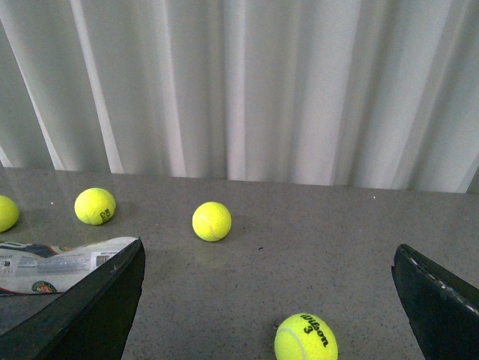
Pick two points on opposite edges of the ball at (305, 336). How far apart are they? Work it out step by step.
Real span ≈ 6.2 cm
Endpoints: (276, 336), (334, 336)
Span in the image = 334 - 276 = 58 px
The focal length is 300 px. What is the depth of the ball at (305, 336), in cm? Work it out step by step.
Distance = focal length * real span / span in the image = 300 * 6.2 / 58 = 32.1 cm
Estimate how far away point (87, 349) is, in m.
0.070
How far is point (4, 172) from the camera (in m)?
0.748
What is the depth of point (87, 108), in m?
0.685
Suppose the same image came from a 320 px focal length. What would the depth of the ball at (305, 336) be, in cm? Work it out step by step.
Distance = focal length * real span / span in the image = 320 * 6.2 / 58 = 34.2 cm
